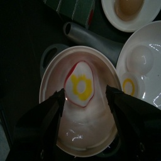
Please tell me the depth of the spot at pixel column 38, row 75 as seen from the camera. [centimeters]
The spot at pixel column 38, row 75 is at a depth of 21.0 centimeters.

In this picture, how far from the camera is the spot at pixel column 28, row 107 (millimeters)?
Measured from the camera, the spot at pixel column 28, row 107 is 217 millimeters away.

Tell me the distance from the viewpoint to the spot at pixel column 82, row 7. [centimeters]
Relative to the camera, the spot at pixel column 82, row 7 sits at a depth of 15.5 centimeters.

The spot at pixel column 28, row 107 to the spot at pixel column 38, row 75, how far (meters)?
The 3D distance between the spot at pixel column 28, row 107 and the spot at pixel column 38, row 75 comes to 0.059 meters.

